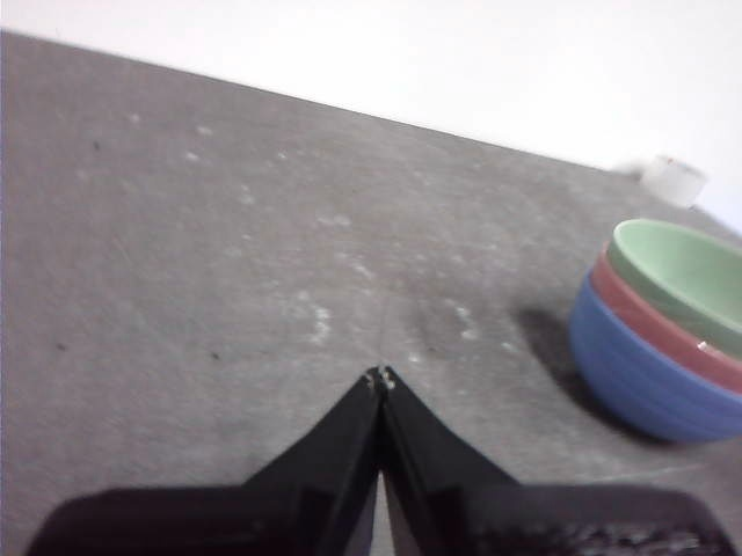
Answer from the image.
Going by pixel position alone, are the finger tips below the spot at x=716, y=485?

No.

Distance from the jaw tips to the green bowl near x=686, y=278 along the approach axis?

Approx. 27.7 cm.

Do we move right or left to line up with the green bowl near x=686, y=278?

Right.

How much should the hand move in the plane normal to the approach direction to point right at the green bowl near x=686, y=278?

Right by 24.2 cm / down by 7.5 cm.

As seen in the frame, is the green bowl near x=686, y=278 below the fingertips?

No.

